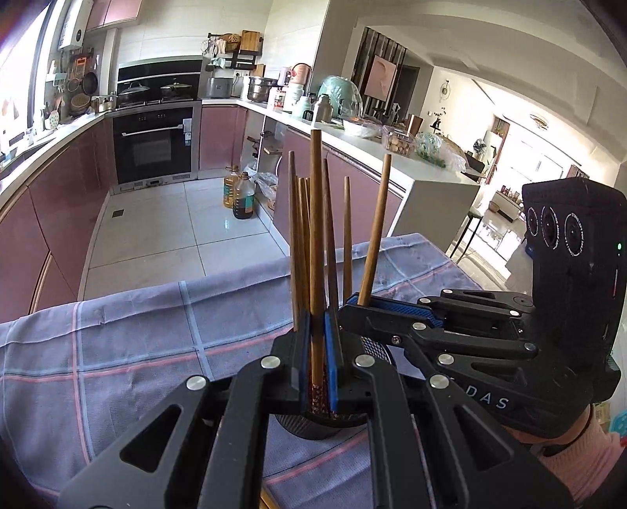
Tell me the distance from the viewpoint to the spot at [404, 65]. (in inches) Maybe 117.7 inches.
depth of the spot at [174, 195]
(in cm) I'd estimate 179.5 centimetres.
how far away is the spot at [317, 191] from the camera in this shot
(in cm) It's about 12.2 centimetres away.
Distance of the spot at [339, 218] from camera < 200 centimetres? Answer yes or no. yes
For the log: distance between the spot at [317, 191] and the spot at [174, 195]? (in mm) I'd say 2123 millimetres.
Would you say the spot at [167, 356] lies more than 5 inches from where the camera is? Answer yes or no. yes
